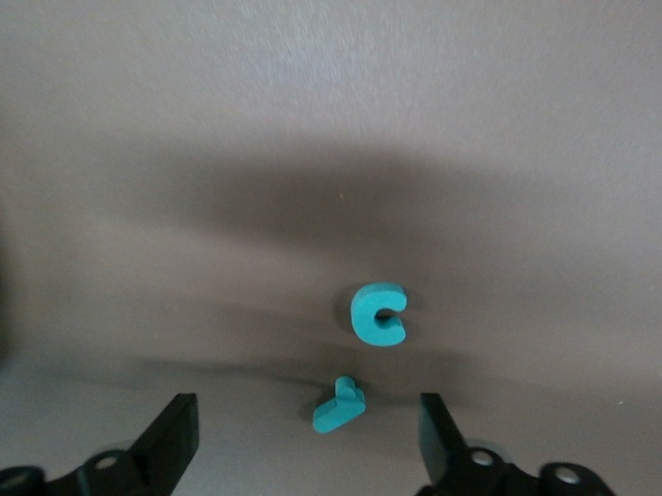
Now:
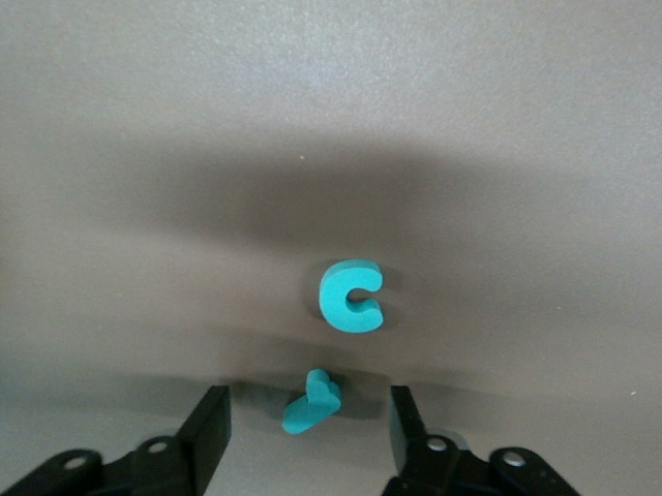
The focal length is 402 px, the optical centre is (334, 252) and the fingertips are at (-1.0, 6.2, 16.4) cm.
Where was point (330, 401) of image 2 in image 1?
[356, 405]
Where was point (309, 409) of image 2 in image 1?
[337, 411]
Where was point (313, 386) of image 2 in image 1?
[341, 392]
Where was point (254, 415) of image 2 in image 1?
[285, 411]
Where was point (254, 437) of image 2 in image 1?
[284, 431]
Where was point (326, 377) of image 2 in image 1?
[353, 384]
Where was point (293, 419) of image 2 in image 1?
[322, 419]
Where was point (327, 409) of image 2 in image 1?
[353, 412]
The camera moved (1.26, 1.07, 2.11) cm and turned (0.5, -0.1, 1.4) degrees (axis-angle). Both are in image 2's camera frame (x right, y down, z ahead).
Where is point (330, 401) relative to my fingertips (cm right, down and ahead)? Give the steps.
Match in image 1: (356, 405)
Lens distortion: small
With the camera's turn undone = (356, 405) rotated by (-0.5, 0.1, -1.4) degrees = (361, 408)
Shift in x = 361 - 330 = 31 px
Pixels from centre = 361 - 334 = 27 px
Depth = (focal length * move right - pixels from centre * move ahead) / shift = (402 * 1.26 - 27 * 2.11) / 31 = (506.52 - 56.97) / 31 = 449.55 / 31 = 14.5 cm
Right of the camera = (x - centre x) * depth / focal length = (330 - 334) * 14.5 / 402 = -0.1 cm
Down from the camera = (y - centre y) * depth / focal length = (401 - 252) * 14.5 / 402 = 5.4 cm
Offset = (right, down, depth) - fingertips = (-0.1, 5.4, 14.5) - (-1.0, 6.2, 16.4) = (0.9, -0.8, -1.9) cm
Between the fingers? yes
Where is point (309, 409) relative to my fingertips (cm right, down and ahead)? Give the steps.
Match in image 1: (337, 411)
Lens distortion: small
With the camera's turn undone = (337, 411) rotated by (-0.5, 0.1, -1.4) degrees = (342, 415)
Shift in x = 342 - 309 = 33 px
Pixels from centre = 342 - 334 = 8 px
Depth = (focal length * move right - pixels from centre * move ahead) / shift = (402 * 1.26 - 8 * 2.11) / 33 = (506.52 - 16.88) / 33 = 489.64 / 33 = 14.8 cm
Right of the camera = (x - centre x) * depth / focal length = (309 - 334) * 14.8 / 402 = -0.9 cm
Down from the camera = (y - centre y) * depth / focal length = (409 - 252) * 14.8 / 402 = 5.8 cm
Offset = (right, down, depth) - fingertips = (-0.9, 5.8, 14.8) - (-1.0, 6.2, 16.4) = (0.1, -0.4, -1.6) cm
Between the fingers? yes
